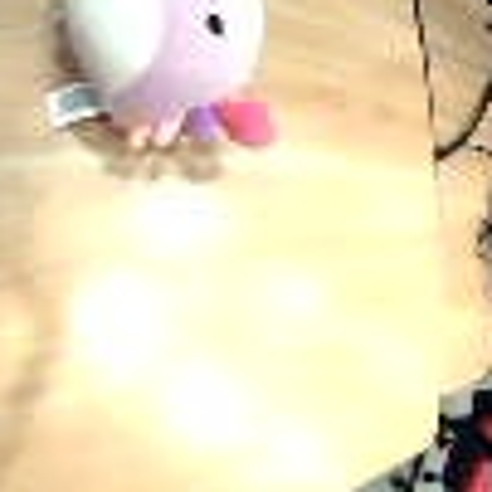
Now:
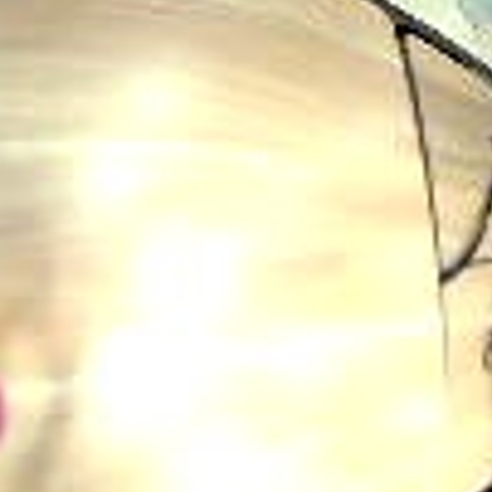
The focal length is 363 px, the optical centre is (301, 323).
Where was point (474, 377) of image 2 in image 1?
[465, 261]
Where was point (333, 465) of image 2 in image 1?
[328, 296]
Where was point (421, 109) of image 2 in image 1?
[421, 7]
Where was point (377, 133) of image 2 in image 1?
[377, 3]
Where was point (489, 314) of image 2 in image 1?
[482, 203]
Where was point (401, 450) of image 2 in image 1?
[396, 300]
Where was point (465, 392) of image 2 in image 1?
[455, 274]
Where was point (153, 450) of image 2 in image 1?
[146, 239]
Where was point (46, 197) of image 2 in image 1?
[69, 5]
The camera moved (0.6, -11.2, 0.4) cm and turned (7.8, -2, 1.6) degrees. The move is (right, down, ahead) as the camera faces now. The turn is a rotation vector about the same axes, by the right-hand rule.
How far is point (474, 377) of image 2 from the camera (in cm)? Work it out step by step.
Match in image 1: (465, 261)
Lens distortion: too large to triangulate
Estimated depth ≈ 52.9 cm
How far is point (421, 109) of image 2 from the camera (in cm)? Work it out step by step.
Match in image 1: (421, 7)
Lens distortion: too large to triangulate
Estimated depth ≈ 48.0 cm
